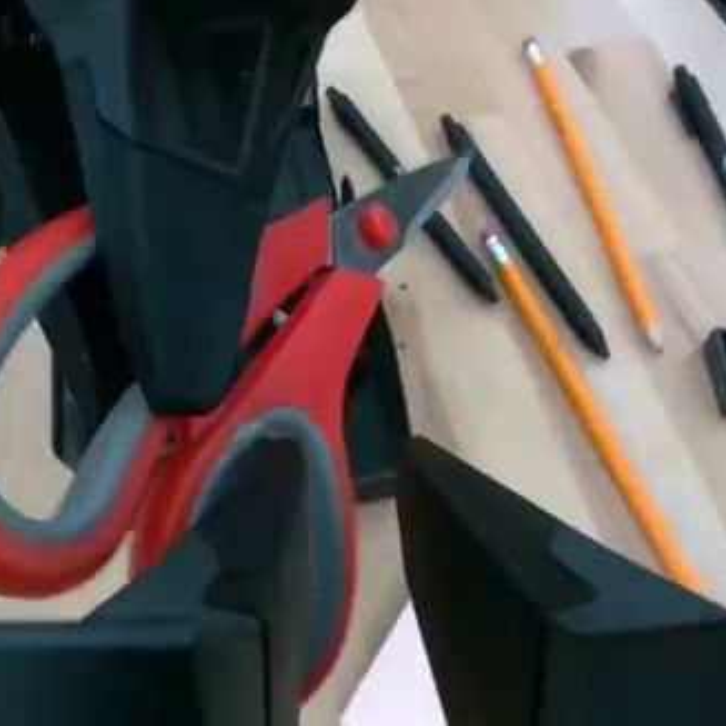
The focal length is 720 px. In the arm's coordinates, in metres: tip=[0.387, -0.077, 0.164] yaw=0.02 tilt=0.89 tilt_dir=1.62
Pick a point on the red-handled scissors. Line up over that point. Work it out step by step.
Red-handled scissors: at (156, 460)
Where the gripper would land: (325, 630)
Gap right in the picture: about -0.027 m
Gap up in the picture: about -0.002 m
Picture right, in the arm's axes = (cos(yaw), sin(yaw)) = (cos(0.02), sin(0.02)) = (1.000, 0.020)
Picture up, in the arm's axes = (-sin(yaw), cos(yaw)) = (-0.020, 1.000)
Move = gap right * picture right + gap up * picture up = -0.027 * (1.000, 0.020) + (-0.002) * (-0.020, 1.000) = (-0.027, -0.003) m
New position = tip + move = (0.387, -0.077) + (-0.027, -0.003) = (0.360, -0.080) m
Distance to move = sqrt((-0.027)^2 + (-0.003)^2) = 0.027 m
Lined up before the move (within 0.02 m)? 0.027 >= 0.02, so no
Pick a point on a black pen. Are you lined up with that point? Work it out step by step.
Black pen: at (689, 101)
Where the gripper would land: (325, 630)
Gap right in the picture: about 0.186 m
Gap up in the picture: about 0.238 m
Picture right, in the arm's axes = (cos(yaw), sin(yaw)) = (cos(0.02), sin(0.02)) = (1.000, 0.020)
Picture up, in the arm's axes = (-sin(yaw), cos(yaw)) = (-0.020, 1.000)
Move = gap right * picture right + gap up * picture up = 0.186 * (1.000, 0.020) + 0.238 * (-0.020, 1.000) = (0.181, 0.242) m
New position = tip + move = (0.387, -0.077) + (0.181, 0.242) = (0.568, 0.165) m
Distance to move = sqrt(0.181^2 + 0.242^2) = 0.302 m
Lined up (within 0.02 m)? 0.302 >= 0.02, so no
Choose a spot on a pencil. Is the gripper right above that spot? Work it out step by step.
Pencil: at (616, 247)
Where the gripper would land: (325, 630)
Gap right in the picture: about 0.133 m
Gap up in the picture: about 0.155 m
Picture right, in the arm's axes = (cos(yaw), sin(yaw)) = (cos(0.02), sin(0.02)) = (1.000, 0.020)
Picture up, in the arm's axes = (-sin(yaw), cos(yaw)) = (-0.020, 1.000)
Move = gap right * picture right + gap up * picture up = 0.133 * (1.000, 0.020) + 0.155 * (-0.020, 1.000) = (0.130, 0.158) m
New position = tip + move = (0.387, -0.077) + (0.130, 0.158) = (0.517, 0.081) m
Distance to move = sqrt(0.130^2 + 0.158^2) = 0.205 m
Lined up (within 0.02 m)? 0.205 >= 0.02, so no
